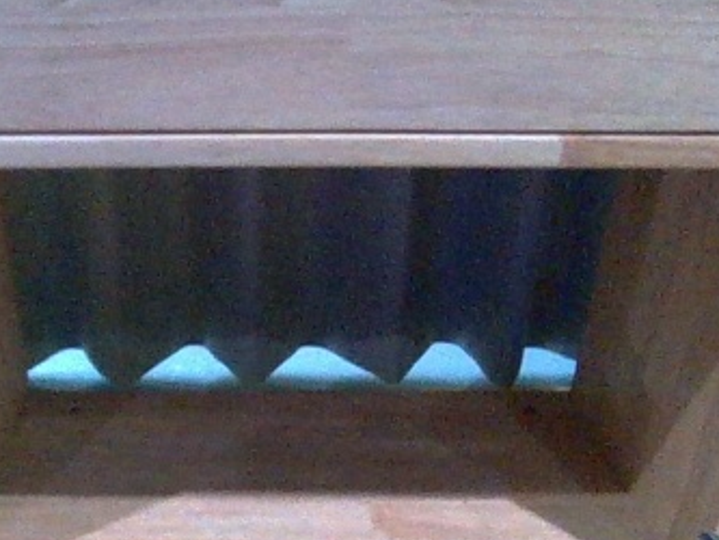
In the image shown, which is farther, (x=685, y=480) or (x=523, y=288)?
(x=523, y=288)

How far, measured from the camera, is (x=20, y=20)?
0.375m

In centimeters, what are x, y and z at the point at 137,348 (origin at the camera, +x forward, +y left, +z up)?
(84.6, 22.4, -7.9)

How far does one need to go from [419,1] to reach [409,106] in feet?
0.148

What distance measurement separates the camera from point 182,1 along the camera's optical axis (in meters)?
0.377

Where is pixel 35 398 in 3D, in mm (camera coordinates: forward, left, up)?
(826, 325, -127)

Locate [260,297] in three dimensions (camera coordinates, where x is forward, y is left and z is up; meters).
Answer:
(0.837, 0.097, -0.027)

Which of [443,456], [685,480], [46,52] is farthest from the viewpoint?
[443,456]

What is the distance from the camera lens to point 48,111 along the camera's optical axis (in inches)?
15.46

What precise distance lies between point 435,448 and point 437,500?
0.078 m

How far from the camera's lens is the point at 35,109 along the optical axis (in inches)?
15.43

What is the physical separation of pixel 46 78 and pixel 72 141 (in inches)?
1.17

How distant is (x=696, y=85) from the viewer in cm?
41.8

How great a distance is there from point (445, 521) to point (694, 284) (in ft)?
0.853

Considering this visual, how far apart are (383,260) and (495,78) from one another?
1.413ft

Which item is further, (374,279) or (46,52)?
(374,279)

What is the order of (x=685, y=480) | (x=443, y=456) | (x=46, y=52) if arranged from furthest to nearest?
(x=443, y=456) → (x=685, y=480) → (x=46, y=52)

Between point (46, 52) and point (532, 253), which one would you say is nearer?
point (46, 52)

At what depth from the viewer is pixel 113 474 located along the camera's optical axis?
0.724 meters

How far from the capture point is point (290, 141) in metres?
0.408

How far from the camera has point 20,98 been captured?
15.33 inches

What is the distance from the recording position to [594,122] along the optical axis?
16.56 inches

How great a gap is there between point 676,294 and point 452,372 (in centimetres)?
30.5
